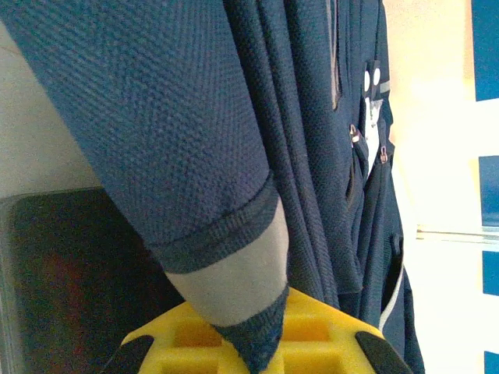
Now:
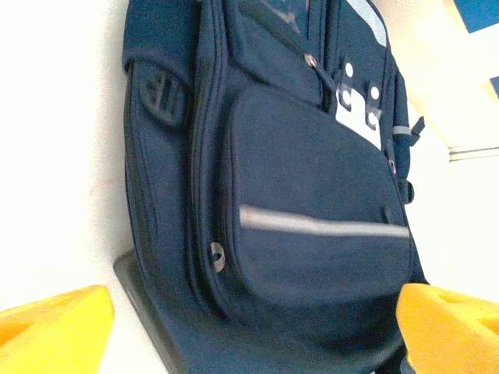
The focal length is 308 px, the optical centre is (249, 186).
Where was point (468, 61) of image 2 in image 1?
[465, 131]
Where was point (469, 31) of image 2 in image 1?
[477, 99]
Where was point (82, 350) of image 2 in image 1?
on the gripper
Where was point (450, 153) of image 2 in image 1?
[417, 231]
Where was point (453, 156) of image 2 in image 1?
[419, 234]
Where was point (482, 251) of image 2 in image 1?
[442, 342]
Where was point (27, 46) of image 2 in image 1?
out of view
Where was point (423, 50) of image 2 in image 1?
[428, 108]
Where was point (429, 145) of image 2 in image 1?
[406, 214]
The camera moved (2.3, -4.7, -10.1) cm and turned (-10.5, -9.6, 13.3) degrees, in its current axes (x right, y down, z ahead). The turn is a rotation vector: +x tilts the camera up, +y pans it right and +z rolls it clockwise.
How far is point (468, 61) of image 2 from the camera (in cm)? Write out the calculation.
In image 1: (465, 131)
Lens distortion: small
With the camera's turn undone = (465, 131) rotated by (10.5, 9.6, -13.3) degrees = (543, -11)
Shift in x = 543 − 468 = 75 px
Pixels from centre = 543 − 249 = 294 px
Depth = (focal length × move right − pixels from centre × move ahead) / shift = (308 × 2.3 − 294 × (-10.1)) / 75 = (708.4 − (-2969.4)) / 75 = 3677.8 / 75 = 49.0 cm
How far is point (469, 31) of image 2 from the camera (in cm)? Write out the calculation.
In image 1: (477, 99)
Lens distortion: small
With the camera's turn undone = (477, 99) rotated by (10.5, 9.6, -13.3) degrees = (556, -59)
Shift in y = -59 − 31 = -90 px
Pixels from centre = -59 − 186 = -245 px
Depth = (focal length × move down − pixels from centre × move ahead) / shift = (308 × (-4.7) − (-245) × (-10.1)) / (-90) = (-1447.6 − 2474.5) / (-90) = -3922.1 / (-90) = 43.6 cm
